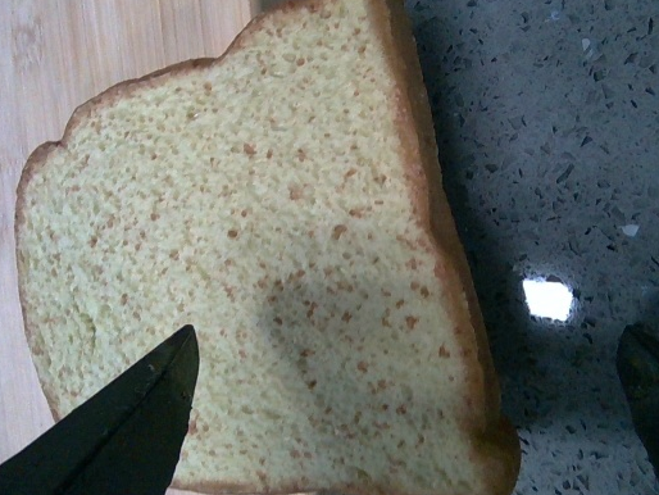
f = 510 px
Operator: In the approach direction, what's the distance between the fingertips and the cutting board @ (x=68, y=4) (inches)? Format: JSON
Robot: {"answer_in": 4.1}
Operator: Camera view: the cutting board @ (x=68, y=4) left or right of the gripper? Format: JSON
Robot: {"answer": "left"}
